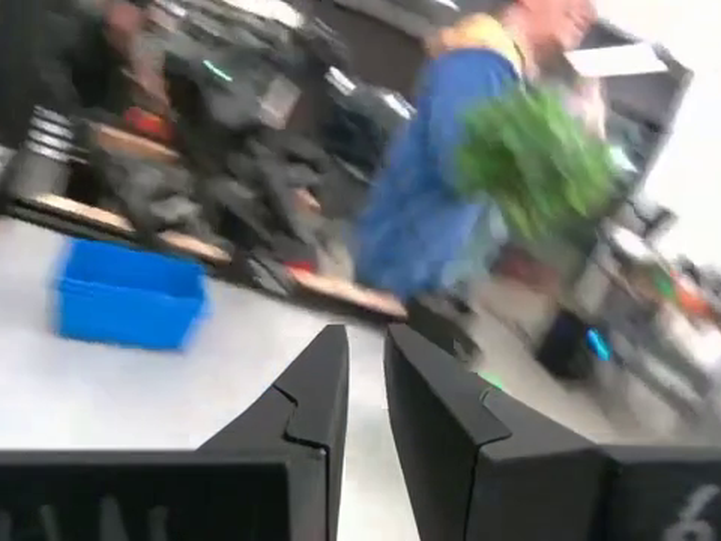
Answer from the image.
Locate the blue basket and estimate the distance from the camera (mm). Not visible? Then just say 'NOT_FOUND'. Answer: (131, 295), 479 mm
